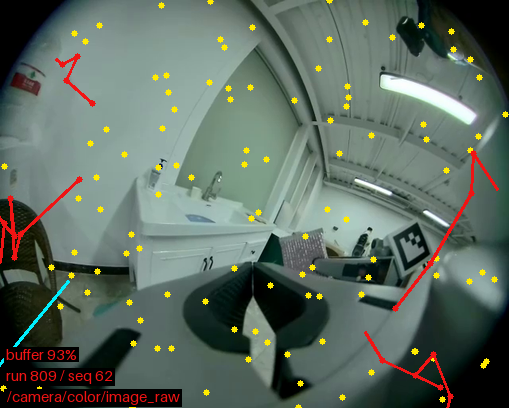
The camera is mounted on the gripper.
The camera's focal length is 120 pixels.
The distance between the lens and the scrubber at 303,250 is 0.7 feet.
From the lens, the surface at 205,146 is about 3.1 feet away.
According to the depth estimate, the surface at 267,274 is 0.3 feet from the camera.
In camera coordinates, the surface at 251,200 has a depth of 5.7 feet.
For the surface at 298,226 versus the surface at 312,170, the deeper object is the surface at 298,226.
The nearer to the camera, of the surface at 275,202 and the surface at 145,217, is the surface at 145,217.
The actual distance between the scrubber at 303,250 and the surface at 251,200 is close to 5.1 feet.
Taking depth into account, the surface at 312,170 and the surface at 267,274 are 10.7 feet apart.
